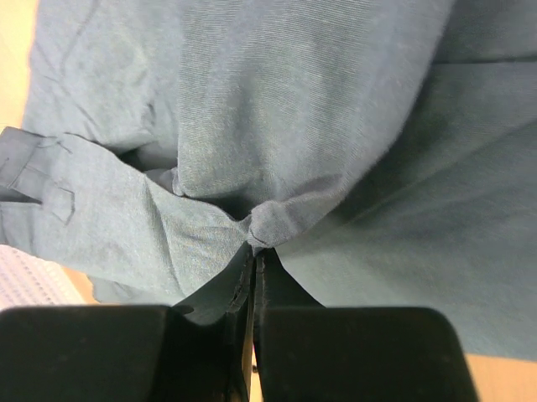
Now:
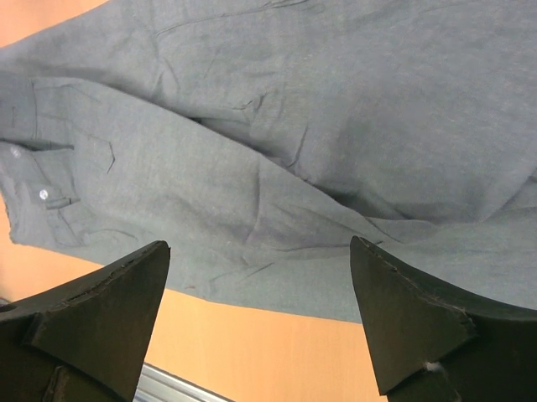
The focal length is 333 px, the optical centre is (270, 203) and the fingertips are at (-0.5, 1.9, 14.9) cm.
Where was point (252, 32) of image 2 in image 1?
[103, 36]
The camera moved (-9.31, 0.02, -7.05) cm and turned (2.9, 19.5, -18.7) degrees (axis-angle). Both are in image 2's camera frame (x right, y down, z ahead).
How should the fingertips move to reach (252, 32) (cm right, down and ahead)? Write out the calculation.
Match in image 1: (103, 36)
Lens distortion: small
Without the rotation = (103, 36) rotated by (-2.9, -19.5, 18.7) degrees = (19, -54)
Shift in x = 19 - 252 = -233 px
Pixels from centre = 19 - 270 = -251 px
Depth = (focal length · move right - pixels from centre · move ahead) / shift = (333 · (-9.31) - (-251) · (-7.05)) / (-233) = (-3100.23 - 1769.55) / (-233) = -4869.78 / (-233) = 20.9 cm
Right of the camera ≈ -1.1 cm
Down from the camera ≈ -10.9 cm
From the fingertips = (right, down, depth) - fingertips = (-1.1, -10.9, 20.9) - (-0.5, 1.9, 14.9) = (-0.6, -12.8, 6.0) cm
Between the fingers? no
